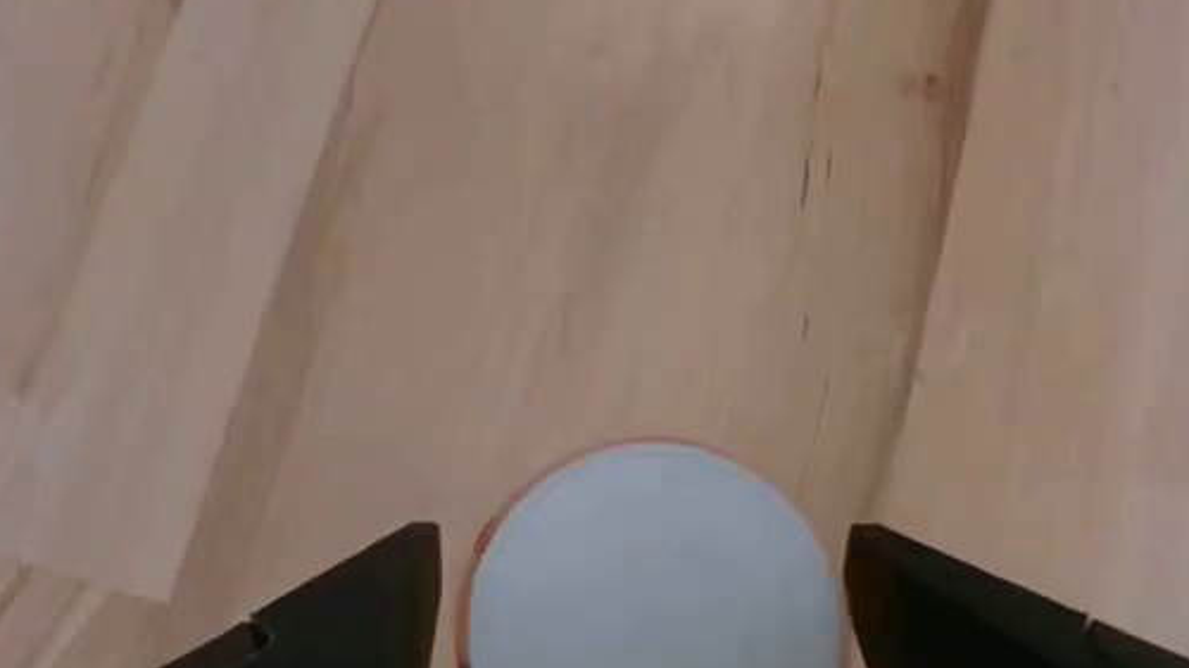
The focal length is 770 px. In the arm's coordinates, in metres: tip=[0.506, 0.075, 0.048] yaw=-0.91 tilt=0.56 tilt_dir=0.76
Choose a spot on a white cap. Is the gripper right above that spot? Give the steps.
White cap: at (652, 628)
Spot straight below the gripper: (656, 552)
Gap right in the image: about -0.001 m
Gap up in the image: about -0.009 m
Image right, in the arm's axes = (cos(yaw), sin(yaw)) = (cos(-0.91), sin(-0.91)) = (0.614, -0.790)
Image up, in the arm's axes = (-sin(yaw), cos(yaw)) = (0.790, 0.614)
Move = gap right * image right + gap up * image up = -0.001 * (0.614, -0.790) + (-0.009) * (0.790, 0.614) = (-0.008, -0.005) m
Goal = tip + move = (0.506, 0.075) + (-0.008, -0.005) = (0.498, 0.070) m
Length of the move = sqrt((-0.008)^2 + (-0.005)^2) = 0.009 m
Lined up (within 0.02 m)? 0.009 < 0.02, so yes
